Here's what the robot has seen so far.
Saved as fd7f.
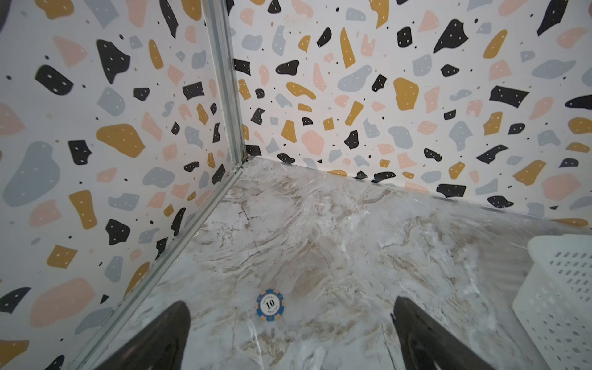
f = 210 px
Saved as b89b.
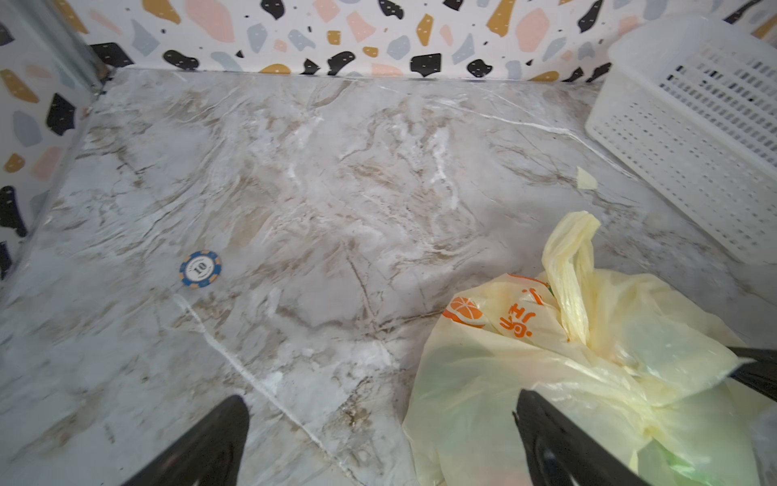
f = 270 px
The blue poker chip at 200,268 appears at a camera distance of 29.0cm.
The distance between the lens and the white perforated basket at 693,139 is 32.0cm.
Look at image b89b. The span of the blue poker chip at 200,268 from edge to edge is 4.2cm.
